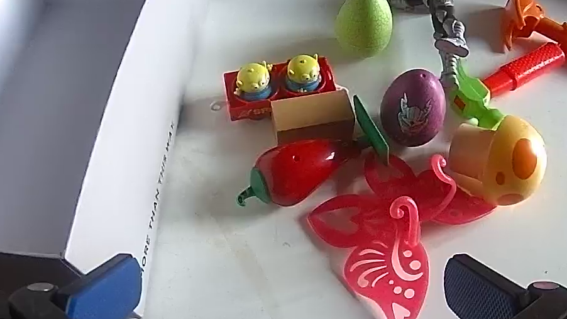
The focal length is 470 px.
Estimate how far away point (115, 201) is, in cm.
23.8
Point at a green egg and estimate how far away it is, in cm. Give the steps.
Position in the image: (363, 27)
Opposite edges: (341, 6), (390, 38)
Apparent size = √((390 - 341)² + (38 - 6)²) = 59 px
True size ≈ 4.7 cm
Depth = focal length × true size / apparent size = 470 × 4.7 / 59 = 37.4 cm
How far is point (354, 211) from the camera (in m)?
0.32
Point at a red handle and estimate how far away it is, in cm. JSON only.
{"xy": [548, 56], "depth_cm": 38.7}
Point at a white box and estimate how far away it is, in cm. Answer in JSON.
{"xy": [14, 161], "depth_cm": 34.4}
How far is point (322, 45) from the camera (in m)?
0.41
